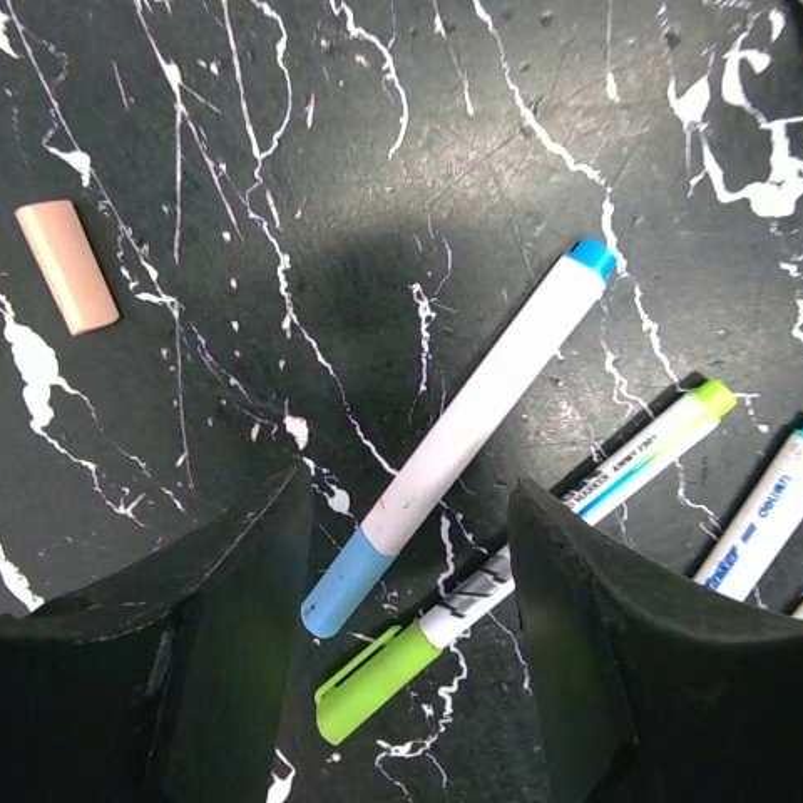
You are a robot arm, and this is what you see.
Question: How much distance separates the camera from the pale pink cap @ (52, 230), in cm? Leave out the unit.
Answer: 15.0

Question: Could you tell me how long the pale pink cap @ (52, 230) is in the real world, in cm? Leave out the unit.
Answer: 3.1

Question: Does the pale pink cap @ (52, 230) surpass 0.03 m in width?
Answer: Nope

